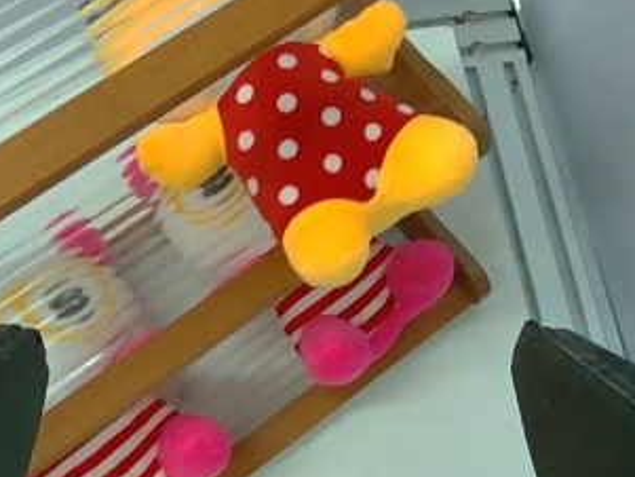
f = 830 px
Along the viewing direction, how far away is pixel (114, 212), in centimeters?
50.6 centimeters.
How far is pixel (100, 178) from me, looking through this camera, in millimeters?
510 millimeters.
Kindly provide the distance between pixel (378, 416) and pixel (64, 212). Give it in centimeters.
23.3 centimeters.
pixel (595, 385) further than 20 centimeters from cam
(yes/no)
No.
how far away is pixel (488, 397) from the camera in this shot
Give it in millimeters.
536 millimeters.
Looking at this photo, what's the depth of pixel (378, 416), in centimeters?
53.0 centimeters.
